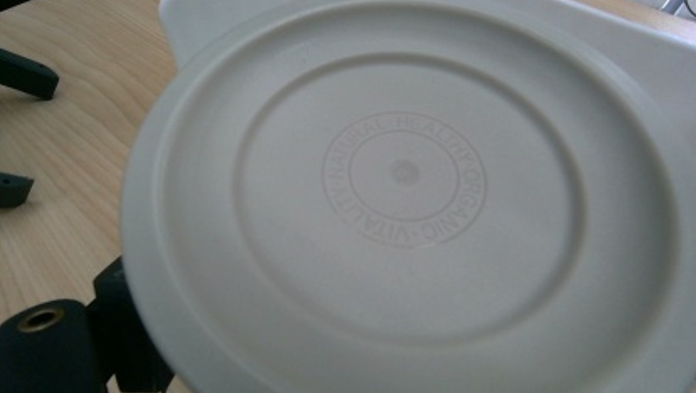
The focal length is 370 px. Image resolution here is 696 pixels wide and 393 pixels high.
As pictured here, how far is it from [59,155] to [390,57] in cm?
24.3

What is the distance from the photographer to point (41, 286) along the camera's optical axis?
18.6cm

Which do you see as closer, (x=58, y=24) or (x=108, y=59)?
(x=108, y=59)

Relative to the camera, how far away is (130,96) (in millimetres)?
265

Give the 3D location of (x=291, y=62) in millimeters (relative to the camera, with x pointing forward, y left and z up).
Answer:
(91, 14, 33)

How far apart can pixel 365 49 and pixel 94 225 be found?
193mm

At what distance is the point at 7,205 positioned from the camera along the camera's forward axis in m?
0.20

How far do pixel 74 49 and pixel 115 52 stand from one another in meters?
0.04

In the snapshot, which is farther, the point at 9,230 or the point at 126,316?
the point at 9,230

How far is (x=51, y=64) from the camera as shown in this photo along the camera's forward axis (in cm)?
28.6

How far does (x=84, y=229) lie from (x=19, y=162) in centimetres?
7.9

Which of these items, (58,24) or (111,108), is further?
(58,24)

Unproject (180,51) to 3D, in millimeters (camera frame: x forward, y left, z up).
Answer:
(180, 83, 72)

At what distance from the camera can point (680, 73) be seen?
15.4 cm

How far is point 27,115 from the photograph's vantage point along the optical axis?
10.04 inches

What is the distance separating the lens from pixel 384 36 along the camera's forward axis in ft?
0.32

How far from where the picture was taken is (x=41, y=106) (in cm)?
26.0
